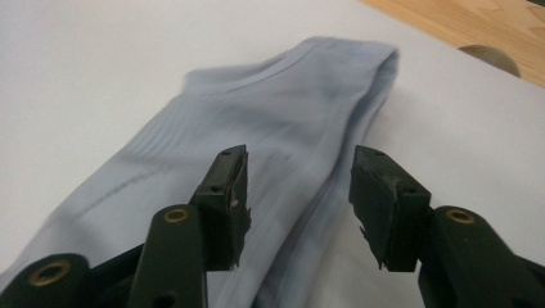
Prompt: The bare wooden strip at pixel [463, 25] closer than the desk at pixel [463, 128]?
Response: nope

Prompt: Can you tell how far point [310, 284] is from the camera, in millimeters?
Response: It's 139 millimeters away.

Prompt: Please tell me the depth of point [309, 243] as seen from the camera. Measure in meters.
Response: I'd say 0.134 meters.

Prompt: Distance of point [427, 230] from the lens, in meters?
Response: 0.071 meters from the camera.

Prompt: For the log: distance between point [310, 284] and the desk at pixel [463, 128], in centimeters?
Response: 13.2 centimeters or so.

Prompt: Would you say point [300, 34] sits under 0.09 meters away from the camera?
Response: nope

